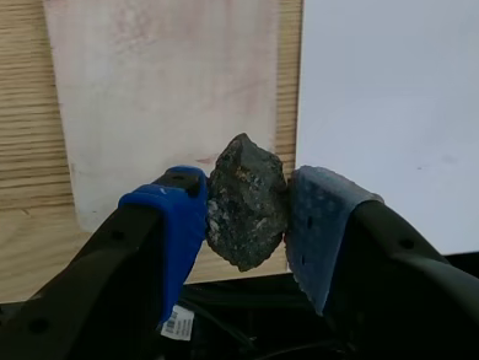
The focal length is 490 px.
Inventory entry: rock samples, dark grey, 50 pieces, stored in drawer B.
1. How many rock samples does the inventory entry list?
50 pieces
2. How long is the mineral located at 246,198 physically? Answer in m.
About 0.038 m
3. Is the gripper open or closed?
Closed around a rock
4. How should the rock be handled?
Grip it firmly, avoiding sharp edges
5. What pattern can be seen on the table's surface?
The table has a light brown wood grain with fine streaks.
